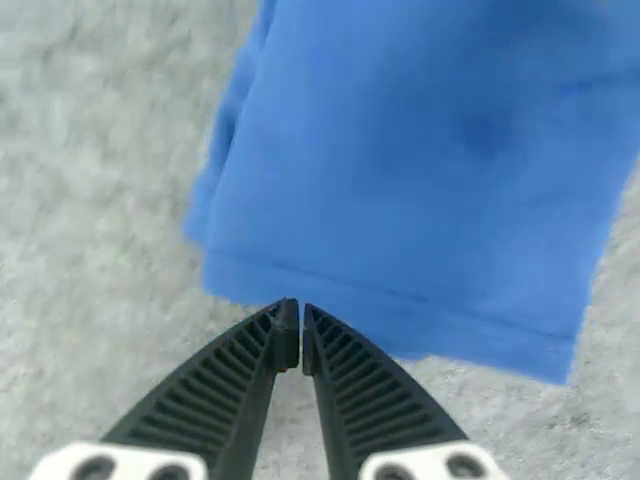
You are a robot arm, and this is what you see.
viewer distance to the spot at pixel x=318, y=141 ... 0.166 meters
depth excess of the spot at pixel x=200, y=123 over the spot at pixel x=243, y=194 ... 0.057 meters
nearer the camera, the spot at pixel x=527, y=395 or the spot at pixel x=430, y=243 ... The spot at pixel x=430, y=243
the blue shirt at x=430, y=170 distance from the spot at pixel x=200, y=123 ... 0.120 meters
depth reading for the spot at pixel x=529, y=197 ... 0.173 meters
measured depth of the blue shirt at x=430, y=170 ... 0.171 meters
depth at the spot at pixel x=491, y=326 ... 0.174 meters
